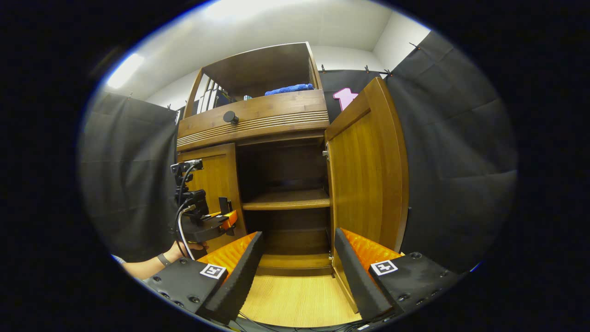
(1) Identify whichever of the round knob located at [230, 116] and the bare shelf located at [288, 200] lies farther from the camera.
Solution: The bare shelf
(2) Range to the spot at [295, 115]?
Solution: 39.2 centimetres
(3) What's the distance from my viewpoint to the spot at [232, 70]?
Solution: 59.5 centimetres
